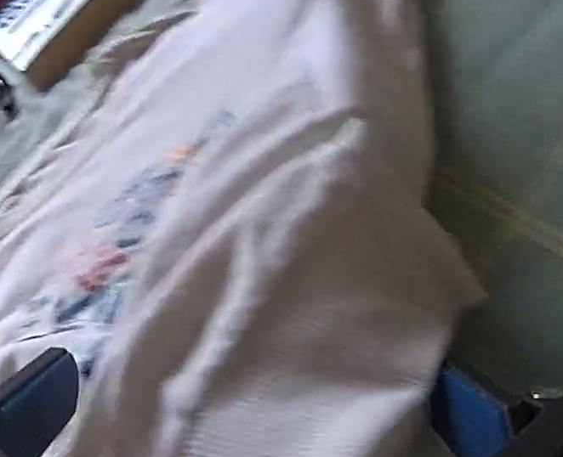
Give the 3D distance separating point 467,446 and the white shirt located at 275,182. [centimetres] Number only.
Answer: 8.6
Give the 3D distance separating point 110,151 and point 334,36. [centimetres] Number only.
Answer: 16.0
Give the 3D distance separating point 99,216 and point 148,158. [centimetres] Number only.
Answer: 3.9
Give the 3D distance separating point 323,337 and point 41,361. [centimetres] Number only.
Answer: 6.3
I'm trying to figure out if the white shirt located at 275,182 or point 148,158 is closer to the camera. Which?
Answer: white shirt located at 275,182
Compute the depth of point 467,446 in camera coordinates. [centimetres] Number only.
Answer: 11.6
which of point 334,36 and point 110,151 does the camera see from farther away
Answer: point 110,151
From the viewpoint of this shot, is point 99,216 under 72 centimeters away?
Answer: Yes
